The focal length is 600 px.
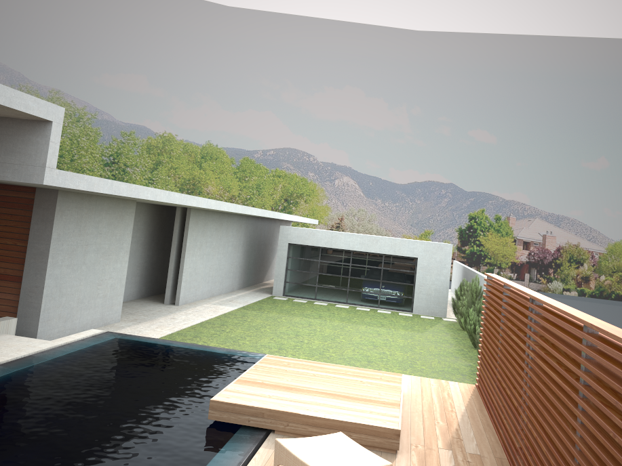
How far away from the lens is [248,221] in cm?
2506

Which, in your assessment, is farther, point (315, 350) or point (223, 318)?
point (223, 318)

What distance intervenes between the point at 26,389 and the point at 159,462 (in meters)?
2.49

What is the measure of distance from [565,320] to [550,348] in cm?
32

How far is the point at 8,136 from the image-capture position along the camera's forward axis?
28.6 ft

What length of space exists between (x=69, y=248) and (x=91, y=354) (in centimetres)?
396

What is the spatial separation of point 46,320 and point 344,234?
1360cm

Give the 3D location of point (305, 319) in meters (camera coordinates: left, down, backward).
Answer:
(0.16, 2.63, -18.72)

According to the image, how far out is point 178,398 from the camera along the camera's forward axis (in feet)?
23.9

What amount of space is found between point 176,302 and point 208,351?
8930 mm

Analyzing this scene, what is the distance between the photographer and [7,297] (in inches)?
471

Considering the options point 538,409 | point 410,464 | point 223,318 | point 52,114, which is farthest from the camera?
point 223,318

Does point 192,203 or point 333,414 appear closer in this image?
point 333,414

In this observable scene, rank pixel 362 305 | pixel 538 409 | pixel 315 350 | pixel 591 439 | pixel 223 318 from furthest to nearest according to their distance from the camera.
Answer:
1. pixel 362 305
2. pixel 223 318
3. pixel 315 350
4. pixel 538 409
5. pixel 591 439

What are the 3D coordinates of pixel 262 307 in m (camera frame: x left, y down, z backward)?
(1.62, 2.47, -20.27)

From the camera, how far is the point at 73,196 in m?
12.1

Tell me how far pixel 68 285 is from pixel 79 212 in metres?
1.49

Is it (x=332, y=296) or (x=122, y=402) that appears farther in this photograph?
(x=332, y=296)

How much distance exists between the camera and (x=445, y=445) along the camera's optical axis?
663 centimetres

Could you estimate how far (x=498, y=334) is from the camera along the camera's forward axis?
25.5 ft

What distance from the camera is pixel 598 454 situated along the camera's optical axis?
11.8ft

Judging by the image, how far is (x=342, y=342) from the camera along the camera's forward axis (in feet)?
50.7

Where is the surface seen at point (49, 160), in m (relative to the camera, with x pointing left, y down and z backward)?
(3.78, -1.05, -8.67)
